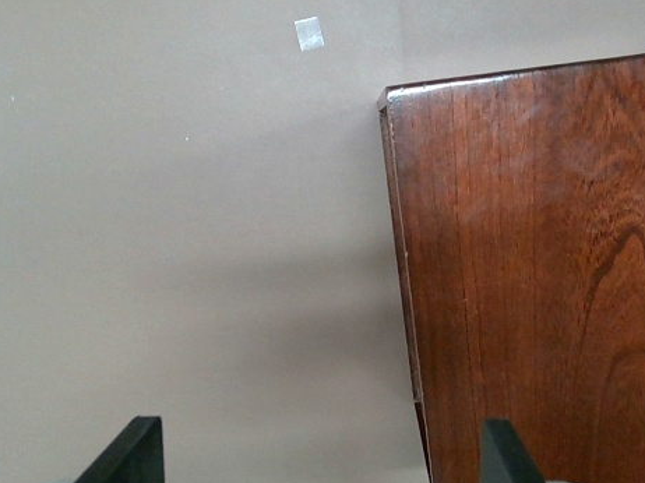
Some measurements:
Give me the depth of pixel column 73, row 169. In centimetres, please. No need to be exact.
Approximately 57 cm.
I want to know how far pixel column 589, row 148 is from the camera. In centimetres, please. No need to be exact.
Approximately 35 cm.
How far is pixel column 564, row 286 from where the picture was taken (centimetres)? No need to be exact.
Approximately 37 cm.
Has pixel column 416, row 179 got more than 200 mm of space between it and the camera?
Yep.
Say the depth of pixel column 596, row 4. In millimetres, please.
Approximately 511 mm.
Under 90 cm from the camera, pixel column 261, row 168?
Yep.
